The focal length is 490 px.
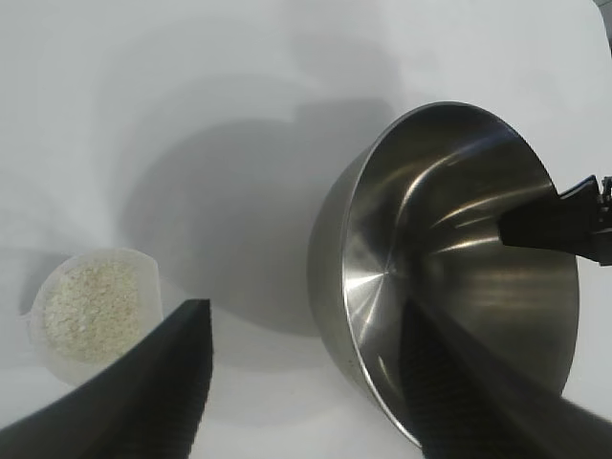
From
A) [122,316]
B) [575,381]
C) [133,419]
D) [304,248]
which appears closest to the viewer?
[133,419]

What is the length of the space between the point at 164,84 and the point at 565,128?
437 millimetres

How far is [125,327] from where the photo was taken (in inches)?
11.64

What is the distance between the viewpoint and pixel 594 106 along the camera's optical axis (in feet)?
1.931

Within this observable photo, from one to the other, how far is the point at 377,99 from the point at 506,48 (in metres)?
0.194

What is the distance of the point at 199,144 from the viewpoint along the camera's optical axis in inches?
14.15

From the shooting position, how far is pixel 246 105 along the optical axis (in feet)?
1.254

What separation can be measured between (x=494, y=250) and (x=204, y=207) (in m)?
0.208

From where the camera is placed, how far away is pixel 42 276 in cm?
30.0

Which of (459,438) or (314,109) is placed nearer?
(459,438)

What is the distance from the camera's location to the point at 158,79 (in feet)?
1.162

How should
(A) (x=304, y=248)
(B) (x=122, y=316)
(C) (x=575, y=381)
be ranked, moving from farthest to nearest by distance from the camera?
(C) (x=575, y=381)
(A) (x=304, y=248)
(B) (x=122, y=316)

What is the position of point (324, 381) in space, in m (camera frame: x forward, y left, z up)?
(0.373, -0.009, -0.123)

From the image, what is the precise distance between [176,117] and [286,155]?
88 mm

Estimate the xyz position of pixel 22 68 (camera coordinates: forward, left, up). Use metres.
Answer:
(0.315, 0.183, 0.094)

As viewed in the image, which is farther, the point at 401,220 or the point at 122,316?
the point at 401,220

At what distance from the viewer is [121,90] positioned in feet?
1.118

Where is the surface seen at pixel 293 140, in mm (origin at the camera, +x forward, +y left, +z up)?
(396, 15, 62)

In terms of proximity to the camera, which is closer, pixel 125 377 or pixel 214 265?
pixel 125 377

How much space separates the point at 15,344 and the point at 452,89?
0.419 m

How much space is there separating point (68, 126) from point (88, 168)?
0.030 m

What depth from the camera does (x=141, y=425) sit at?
0.075m

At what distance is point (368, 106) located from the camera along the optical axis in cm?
43.6
